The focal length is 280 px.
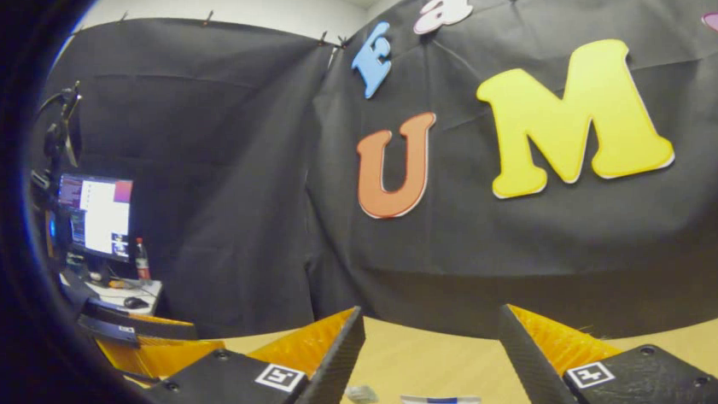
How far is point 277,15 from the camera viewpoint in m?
1.567

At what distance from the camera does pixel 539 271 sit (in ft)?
1.283

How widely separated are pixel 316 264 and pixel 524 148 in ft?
3.008

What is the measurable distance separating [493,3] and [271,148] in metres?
1.091

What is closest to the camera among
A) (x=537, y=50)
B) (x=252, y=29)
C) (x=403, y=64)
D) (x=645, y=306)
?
(x=645, y=306)

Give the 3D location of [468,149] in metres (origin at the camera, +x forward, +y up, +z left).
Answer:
(0.575, 0.135, -0.244)

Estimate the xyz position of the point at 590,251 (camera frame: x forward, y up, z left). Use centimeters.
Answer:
(31.7, -9.9, -36.1)

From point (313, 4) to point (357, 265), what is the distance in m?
2.264

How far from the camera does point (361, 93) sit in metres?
1.026

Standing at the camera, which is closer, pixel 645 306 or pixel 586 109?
pixel 645 306

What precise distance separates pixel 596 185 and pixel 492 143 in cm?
25.2

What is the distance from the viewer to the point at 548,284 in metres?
0.372

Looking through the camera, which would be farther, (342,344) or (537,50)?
(537,50)

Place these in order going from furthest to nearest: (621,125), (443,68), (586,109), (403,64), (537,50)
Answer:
(403,64), (443,68), (537,50), (586,109), (621,125)

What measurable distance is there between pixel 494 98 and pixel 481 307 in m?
0.524

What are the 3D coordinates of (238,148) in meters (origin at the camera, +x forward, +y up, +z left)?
(1.155, 0.262, 0.568)

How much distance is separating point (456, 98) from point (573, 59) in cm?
32.2

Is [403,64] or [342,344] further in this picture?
[403,64]

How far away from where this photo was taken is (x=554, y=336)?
83 mm

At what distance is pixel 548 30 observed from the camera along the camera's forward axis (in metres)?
0.400

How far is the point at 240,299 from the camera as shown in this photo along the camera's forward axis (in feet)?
3.218

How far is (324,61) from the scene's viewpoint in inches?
54.57

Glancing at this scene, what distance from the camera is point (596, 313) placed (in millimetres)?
288
